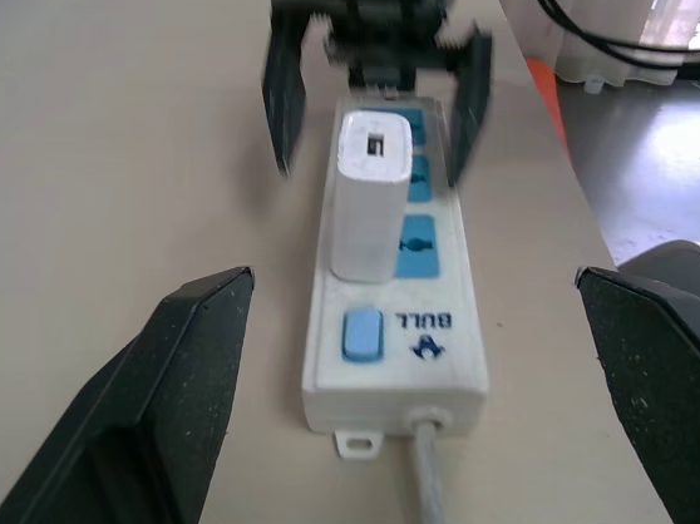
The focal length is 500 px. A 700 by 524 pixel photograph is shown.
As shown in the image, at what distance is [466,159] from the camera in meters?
0.189

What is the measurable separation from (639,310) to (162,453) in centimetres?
7.5

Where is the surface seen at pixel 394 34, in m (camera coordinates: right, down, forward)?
(0.020, -0.100, 0.212)

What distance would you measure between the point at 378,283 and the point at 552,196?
0.125m

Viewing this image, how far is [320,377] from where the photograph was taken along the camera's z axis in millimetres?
147

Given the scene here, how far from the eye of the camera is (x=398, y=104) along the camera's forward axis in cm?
24.0

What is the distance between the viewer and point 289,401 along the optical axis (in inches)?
6.90

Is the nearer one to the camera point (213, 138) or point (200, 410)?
point (200, 410)

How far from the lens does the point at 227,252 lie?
0.220m

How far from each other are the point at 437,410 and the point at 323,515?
0.047m

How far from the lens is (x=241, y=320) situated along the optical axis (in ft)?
0.323

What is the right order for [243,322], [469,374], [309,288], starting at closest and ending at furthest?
[243,322] → [469,374] → [309,288]

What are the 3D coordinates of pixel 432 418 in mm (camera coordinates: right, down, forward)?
(26, 49, 154)

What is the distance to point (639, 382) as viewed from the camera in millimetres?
80

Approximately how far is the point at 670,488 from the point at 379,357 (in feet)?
0.288

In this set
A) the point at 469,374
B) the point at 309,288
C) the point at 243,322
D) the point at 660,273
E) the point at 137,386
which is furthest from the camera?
the point at 660,273

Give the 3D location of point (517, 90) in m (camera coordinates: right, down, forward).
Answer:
(0.109, -0.111, 0.313)

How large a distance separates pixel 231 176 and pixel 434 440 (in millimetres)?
166

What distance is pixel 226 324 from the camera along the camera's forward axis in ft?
0.292

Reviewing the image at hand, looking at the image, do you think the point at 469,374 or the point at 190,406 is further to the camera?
the point at 469,374

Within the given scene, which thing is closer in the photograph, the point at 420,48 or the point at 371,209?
the point at 371,209

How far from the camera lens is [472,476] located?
0.157 m
